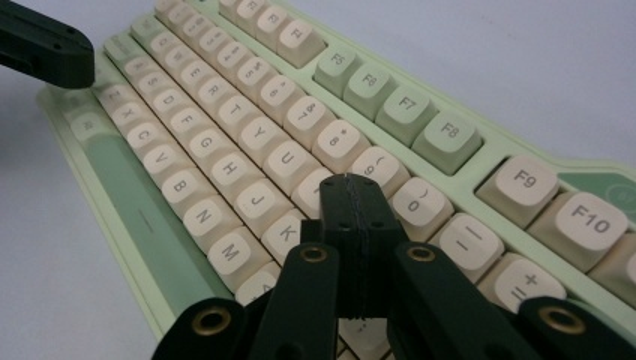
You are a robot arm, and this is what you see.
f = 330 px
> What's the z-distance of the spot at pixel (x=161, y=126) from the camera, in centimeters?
15.5cm
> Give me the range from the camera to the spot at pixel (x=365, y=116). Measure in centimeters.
13.4cm
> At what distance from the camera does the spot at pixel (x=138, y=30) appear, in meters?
0.190m
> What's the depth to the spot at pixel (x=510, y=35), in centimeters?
18.3cm
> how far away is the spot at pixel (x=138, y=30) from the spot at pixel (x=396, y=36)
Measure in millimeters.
153mm
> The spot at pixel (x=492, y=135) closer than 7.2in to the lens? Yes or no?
Yes
